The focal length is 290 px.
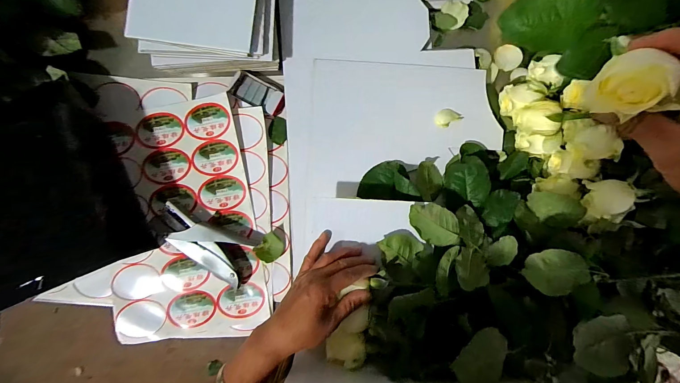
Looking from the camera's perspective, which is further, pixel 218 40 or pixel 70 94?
pixel 218 40

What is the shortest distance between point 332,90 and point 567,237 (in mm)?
373

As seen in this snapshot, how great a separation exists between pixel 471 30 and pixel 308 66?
0.257 metres

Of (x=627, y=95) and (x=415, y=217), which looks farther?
(x=415, y=217)

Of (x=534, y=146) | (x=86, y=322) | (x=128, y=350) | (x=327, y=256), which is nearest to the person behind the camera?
(x=327, y=256)

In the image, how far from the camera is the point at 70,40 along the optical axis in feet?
1.329

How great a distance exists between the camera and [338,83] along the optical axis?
1.413ft

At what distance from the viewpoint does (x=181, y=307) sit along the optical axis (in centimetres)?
43.6

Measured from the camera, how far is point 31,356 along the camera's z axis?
0.903 m

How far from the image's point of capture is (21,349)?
0.864m

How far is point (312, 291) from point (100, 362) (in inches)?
48.91

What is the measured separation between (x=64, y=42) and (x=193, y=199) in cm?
26.8

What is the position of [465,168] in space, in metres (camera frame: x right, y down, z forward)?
(0.174, -0.032, 0.409)

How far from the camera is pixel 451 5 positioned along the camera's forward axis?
43.6cm

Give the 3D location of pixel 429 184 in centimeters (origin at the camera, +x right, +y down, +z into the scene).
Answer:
(12.8, -1.0, 41.9)

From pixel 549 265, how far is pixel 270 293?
0.357 m

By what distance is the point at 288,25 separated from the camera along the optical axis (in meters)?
0.421

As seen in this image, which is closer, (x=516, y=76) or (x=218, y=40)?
(x=516, y=76)

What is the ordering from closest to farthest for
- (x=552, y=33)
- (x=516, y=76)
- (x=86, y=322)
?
(x=552, y=33) → (x=516, y=76) → (x=86, y=322)

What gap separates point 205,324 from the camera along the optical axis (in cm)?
43.4

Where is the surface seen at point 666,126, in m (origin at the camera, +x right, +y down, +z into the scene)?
(0.216, -0.043, 0.195)

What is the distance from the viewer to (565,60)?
0.280m

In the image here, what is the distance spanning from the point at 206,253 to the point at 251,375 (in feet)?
0.589
